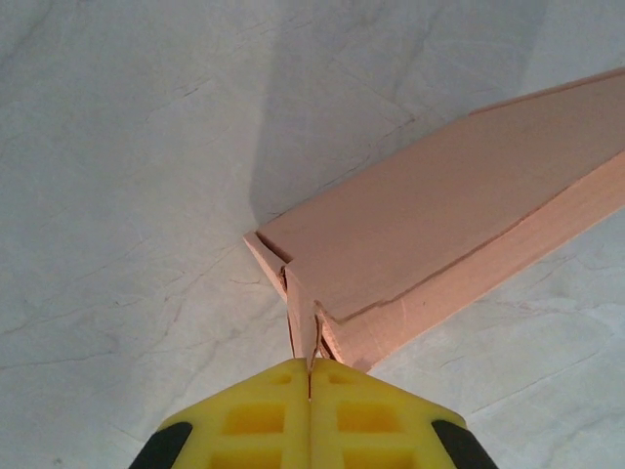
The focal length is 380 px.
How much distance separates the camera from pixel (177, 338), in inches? 8.1
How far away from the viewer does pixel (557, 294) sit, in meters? 0.250
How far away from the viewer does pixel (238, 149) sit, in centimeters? 20.8
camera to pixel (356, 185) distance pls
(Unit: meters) 0.196
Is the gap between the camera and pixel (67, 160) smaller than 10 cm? No.
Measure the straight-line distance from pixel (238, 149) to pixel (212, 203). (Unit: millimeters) 32
